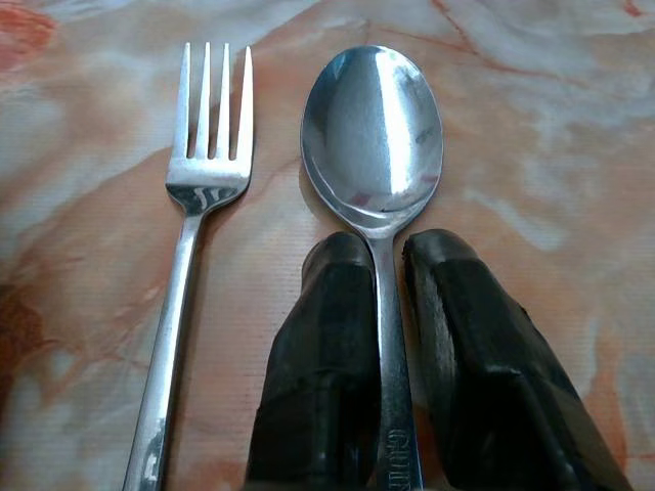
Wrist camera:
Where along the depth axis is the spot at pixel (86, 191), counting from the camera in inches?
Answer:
About 4.5 inches from the camera.
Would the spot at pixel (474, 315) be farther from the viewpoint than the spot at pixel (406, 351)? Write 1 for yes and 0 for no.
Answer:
0
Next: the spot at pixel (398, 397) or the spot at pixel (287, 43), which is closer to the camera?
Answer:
Should be the spot at pixel (398, 397).
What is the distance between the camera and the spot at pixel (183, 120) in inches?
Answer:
4.9 inches from the camera.
